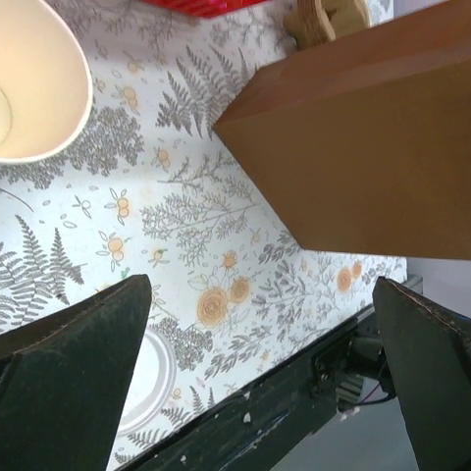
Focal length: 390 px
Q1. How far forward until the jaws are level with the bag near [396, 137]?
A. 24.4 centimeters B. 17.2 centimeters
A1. B

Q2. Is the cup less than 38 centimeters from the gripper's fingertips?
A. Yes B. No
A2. A

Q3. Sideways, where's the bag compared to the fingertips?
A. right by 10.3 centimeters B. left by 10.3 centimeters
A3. A

